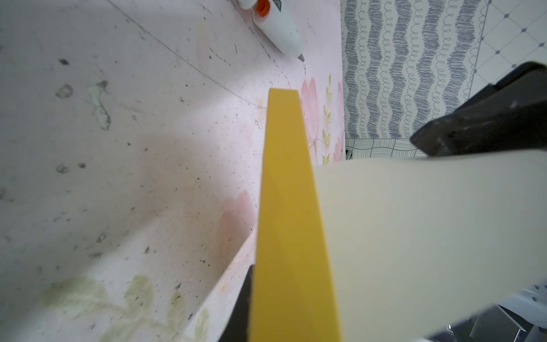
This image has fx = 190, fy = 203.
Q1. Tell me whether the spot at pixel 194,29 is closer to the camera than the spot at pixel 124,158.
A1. no

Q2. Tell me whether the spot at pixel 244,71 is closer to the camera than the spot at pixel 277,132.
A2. no

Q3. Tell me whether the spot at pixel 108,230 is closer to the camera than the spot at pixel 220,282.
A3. yes

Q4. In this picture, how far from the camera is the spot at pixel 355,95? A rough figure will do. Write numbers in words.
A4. five hundred sixty-six millimetres

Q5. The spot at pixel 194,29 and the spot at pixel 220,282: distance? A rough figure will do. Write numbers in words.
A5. one hundred eighty-three millimetres

